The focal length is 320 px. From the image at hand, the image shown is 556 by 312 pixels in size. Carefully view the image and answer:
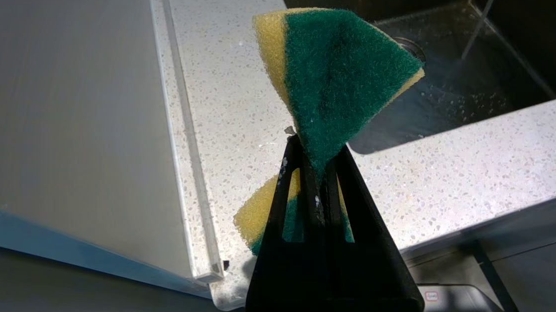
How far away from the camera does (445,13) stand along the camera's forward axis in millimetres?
709

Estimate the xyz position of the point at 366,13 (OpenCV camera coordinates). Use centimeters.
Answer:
(18.8, -30.5, 68.3)

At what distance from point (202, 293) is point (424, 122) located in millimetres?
492

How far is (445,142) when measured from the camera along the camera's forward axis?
33.9 centimetres

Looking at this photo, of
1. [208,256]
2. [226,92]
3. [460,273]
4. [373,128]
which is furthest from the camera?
[460,273]

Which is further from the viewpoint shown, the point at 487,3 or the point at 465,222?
the point at 487,3

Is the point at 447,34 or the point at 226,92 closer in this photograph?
the point at 226,92

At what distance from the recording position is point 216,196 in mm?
321

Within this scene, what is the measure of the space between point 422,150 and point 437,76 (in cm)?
38.3

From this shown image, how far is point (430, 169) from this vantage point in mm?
324

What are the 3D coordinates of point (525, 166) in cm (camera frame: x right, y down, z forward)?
(25.4, 1.1, 32.3)

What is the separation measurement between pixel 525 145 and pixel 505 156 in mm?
29

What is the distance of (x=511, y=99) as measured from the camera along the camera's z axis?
0.605 metres

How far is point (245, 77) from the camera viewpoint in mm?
396

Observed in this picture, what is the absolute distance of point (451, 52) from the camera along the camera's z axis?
0.663 m

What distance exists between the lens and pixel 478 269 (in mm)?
1026

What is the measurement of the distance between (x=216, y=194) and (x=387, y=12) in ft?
1.943

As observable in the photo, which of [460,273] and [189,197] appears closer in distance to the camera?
[189,197]

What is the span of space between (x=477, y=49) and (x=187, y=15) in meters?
0.583

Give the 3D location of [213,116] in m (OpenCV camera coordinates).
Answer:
(-0.073, -0.045, 0.367)

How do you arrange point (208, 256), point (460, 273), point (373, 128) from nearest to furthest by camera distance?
point (208, 256) → point (373, 128) → point (460, 273)

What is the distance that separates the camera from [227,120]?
36.4 centimetres

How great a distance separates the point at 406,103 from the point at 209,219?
1.540ft
